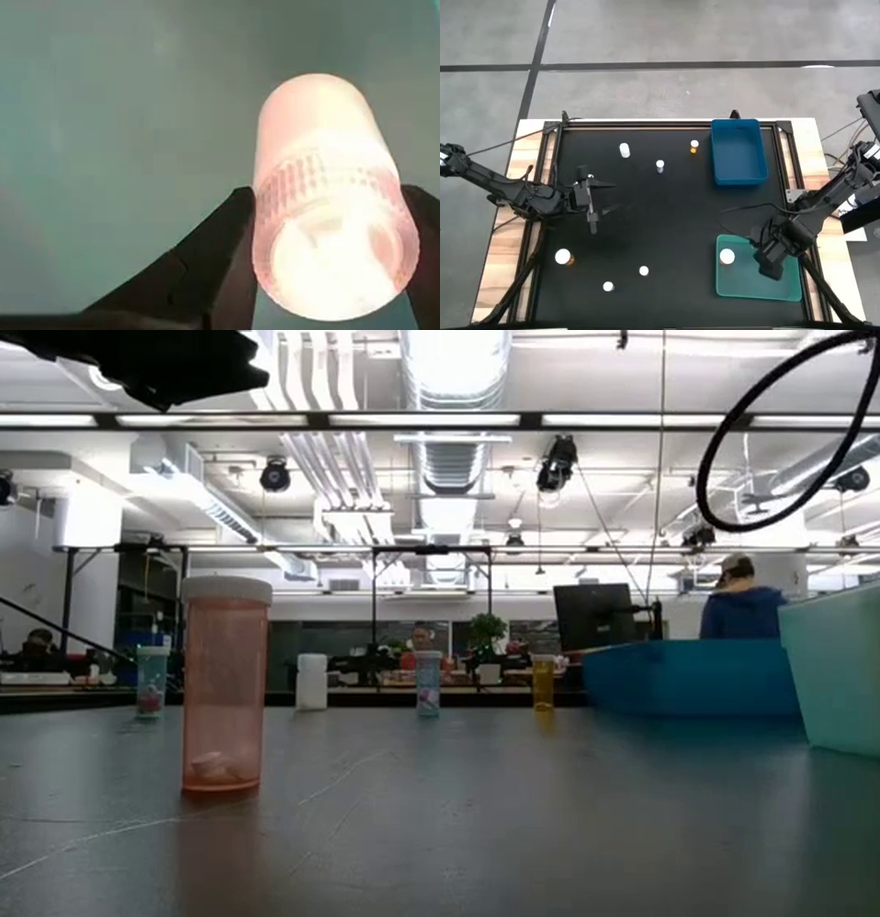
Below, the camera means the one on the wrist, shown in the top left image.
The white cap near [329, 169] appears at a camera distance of 10 cm.
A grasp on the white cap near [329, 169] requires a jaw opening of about 3 cm.
